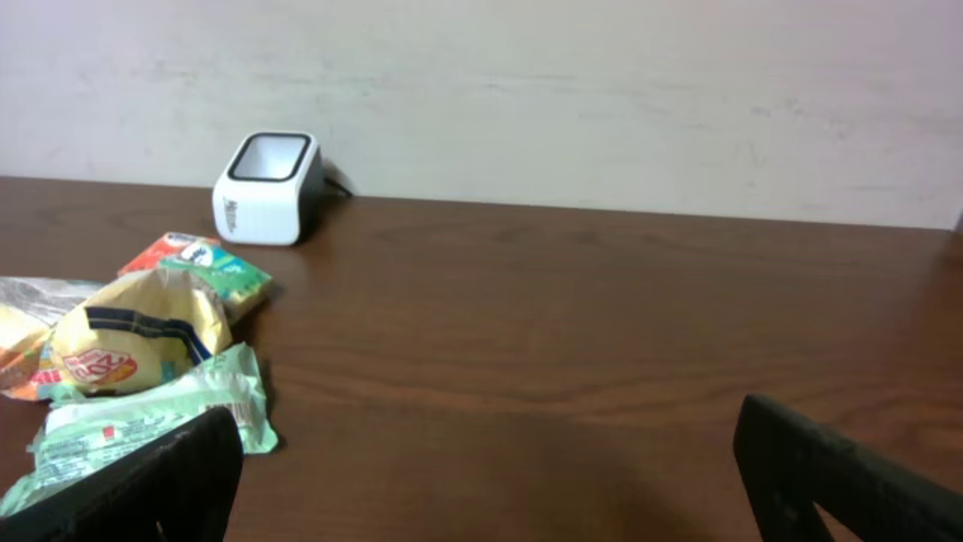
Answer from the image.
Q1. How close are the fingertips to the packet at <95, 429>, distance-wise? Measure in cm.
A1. 26.4 cm

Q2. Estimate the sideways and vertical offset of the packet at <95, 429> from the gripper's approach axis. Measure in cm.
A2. 20.3 cm to the left; 11.3 cm down

